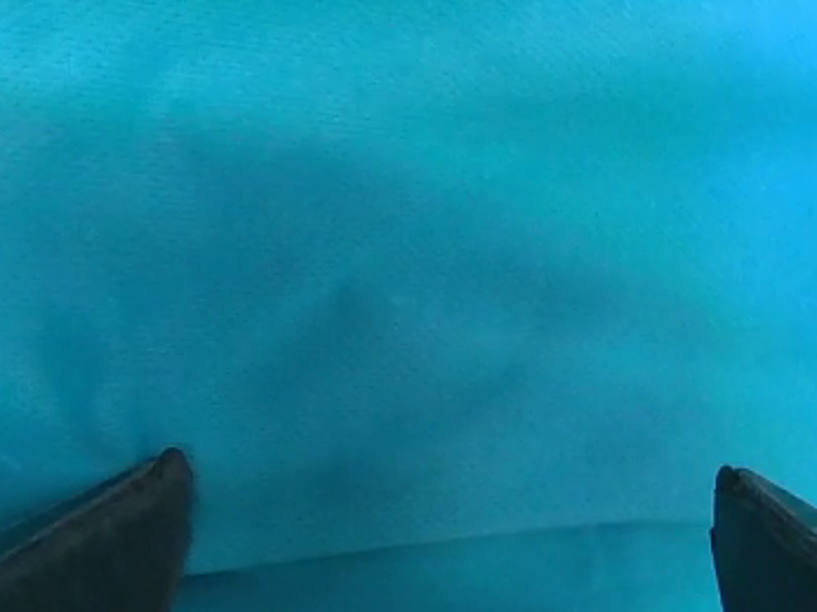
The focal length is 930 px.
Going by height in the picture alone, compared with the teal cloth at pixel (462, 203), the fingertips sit lower.
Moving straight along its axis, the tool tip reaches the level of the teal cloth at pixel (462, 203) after 5 centimeters.
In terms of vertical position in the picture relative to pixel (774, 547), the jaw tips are further up.
